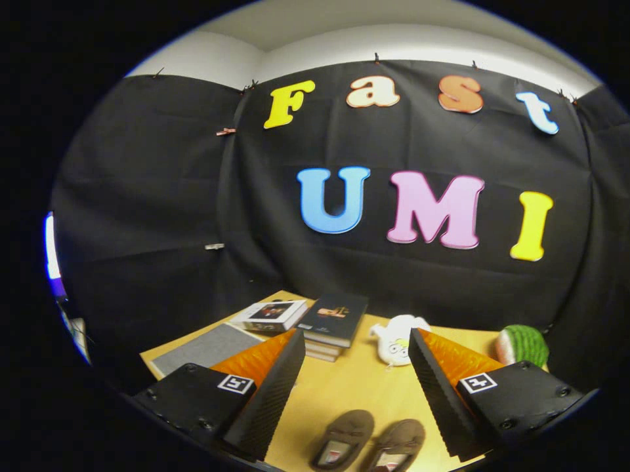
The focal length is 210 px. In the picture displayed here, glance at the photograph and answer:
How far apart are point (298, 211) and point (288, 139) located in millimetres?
449

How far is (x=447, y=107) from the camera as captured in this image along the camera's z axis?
624 millimetres

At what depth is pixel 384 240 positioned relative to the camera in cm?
82.3

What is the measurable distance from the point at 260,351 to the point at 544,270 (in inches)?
40.13

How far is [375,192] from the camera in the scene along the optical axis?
823 mm

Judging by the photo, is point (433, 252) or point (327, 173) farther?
point (327, 173)

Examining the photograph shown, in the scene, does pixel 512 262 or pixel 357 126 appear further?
pixel 357 126

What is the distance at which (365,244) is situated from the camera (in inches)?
34.07

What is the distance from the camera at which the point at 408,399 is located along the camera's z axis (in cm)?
31.6

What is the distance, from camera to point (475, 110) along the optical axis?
1.845ft

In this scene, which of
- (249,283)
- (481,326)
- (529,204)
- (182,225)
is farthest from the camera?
(249,283)

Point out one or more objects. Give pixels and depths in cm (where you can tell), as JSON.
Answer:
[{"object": "white plush toy", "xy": [399, 339], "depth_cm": 47.6}, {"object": "wooden table", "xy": [357, 387], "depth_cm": 39.9}, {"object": "white box-like book", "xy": [270, 314], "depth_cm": 66.0}, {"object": "grey mat", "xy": [209, 349]}]

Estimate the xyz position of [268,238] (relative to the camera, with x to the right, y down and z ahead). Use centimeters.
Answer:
(-24.2, 1.2, 110.0)

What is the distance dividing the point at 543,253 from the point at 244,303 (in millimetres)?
1545

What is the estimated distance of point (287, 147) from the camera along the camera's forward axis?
3.372ft

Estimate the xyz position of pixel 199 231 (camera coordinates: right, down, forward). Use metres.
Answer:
(-0.672, -0.039, 1.119)

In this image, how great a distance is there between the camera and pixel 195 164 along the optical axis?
3.491ft

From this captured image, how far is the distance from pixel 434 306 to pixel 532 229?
559 millimetres
